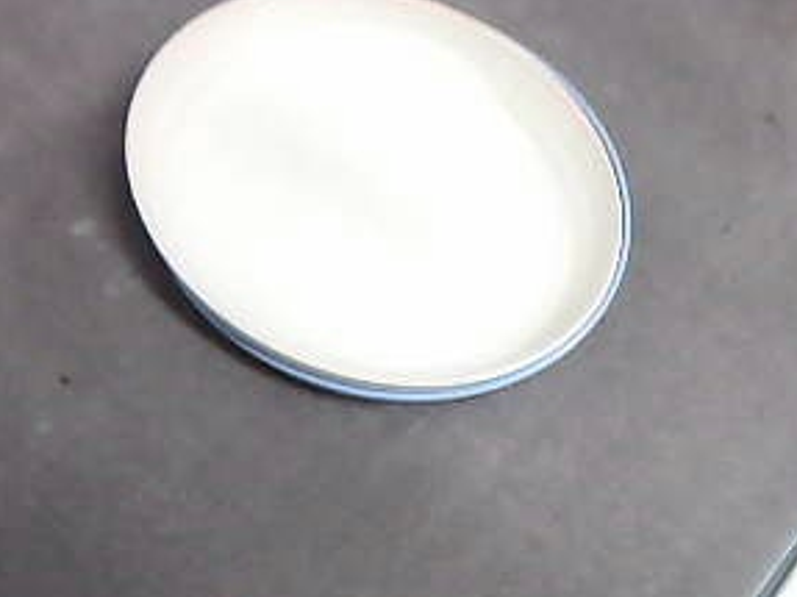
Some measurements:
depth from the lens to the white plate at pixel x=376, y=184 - 540 mm
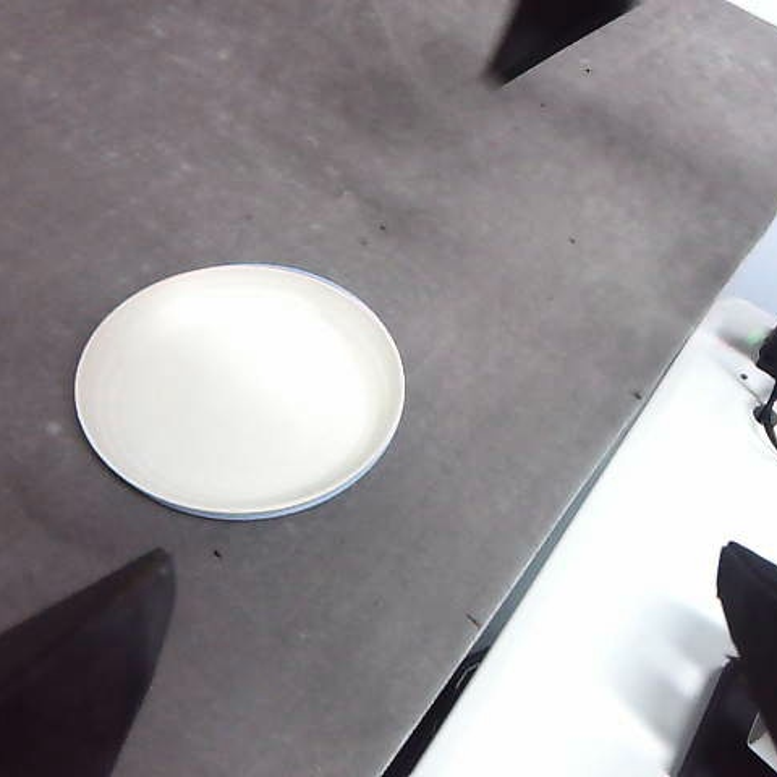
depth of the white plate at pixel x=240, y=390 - 503 mm
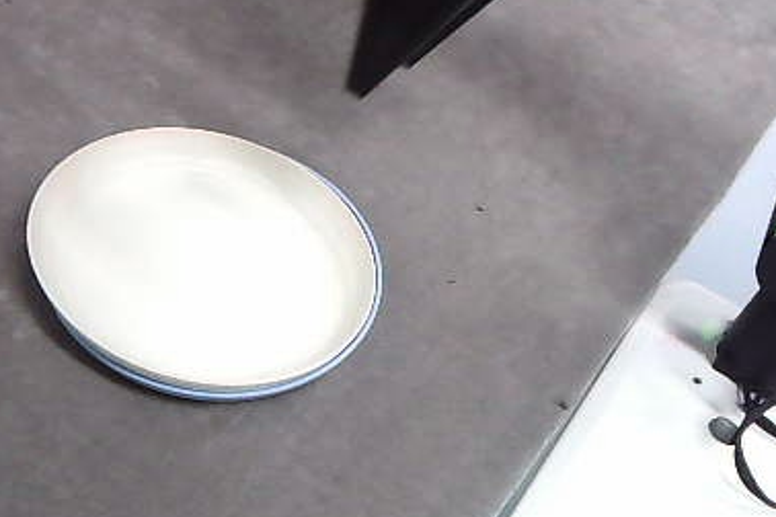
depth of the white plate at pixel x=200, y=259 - 568 mm
